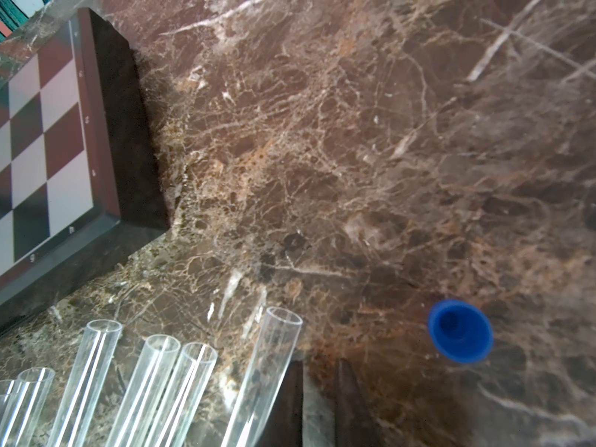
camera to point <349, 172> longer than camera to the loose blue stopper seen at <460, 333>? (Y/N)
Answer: Y.
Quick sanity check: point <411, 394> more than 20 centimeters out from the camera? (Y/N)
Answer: N.
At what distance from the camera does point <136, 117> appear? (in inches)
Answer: Approximately 6.4 inches.
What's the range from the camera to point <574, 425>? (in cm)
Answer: Approximately 6.7 centimeters.
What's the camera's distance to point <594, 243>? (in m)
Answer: Approximately 0.073 meters.
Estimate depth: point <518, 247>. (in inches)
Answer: Approximately 3.2 inches.
